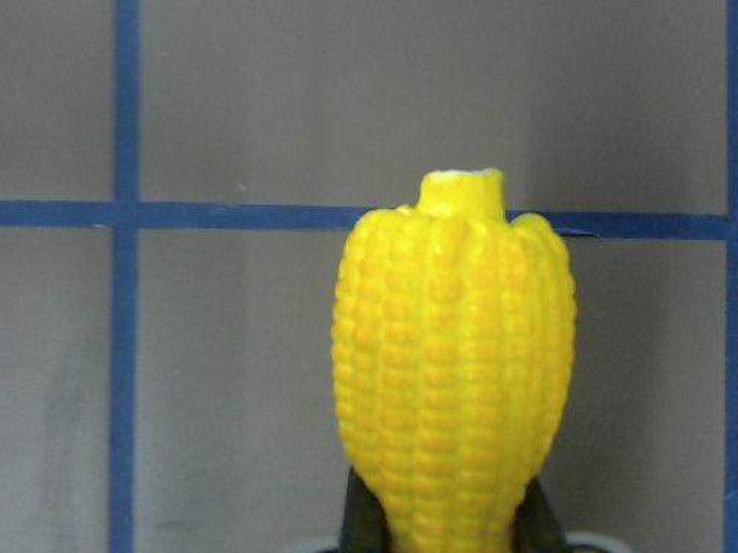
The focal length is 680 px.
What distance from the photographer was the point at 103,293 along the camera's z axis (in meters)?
0.261

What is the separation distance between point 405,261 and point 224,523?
0.166m

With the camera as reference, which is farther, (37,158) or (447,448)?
(37,158)

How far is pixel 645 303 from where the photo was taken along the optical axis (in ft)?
0.842

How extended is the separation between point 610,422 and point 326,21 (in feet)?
0.614

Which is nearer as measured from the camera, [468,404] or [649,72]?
[468,404]

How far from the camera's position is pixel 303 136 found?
10.15 inches

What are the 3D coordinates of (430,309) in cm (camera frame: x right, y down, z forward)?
(1.3, 0.7, 14.2)

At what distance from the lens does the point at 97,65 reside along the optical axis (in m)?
0.259

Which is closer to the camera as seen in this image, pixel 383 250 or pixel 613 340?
pixel 383 250

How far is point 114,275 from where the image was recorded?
0.856ft

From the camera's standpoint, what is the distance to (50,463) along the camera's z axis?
0.264 metres

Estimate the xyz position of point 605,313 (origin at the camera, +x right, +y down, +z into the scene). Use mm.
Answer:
(90, 14, 257)

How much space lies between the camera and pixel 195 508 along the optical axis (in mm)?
263

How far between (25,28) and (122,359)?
131 mm

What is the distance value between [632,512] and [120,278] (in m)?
0.215

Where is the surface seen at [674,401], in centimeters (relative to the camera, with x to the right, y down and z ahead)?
(11.7, 4.8, 25.8)

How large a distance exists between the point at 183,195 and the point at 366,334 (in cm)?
13.7

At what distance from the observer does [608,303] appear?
0.843ft

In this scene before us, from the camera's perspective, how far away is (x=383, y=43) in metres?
0.256

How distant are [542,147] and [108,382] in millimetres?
188
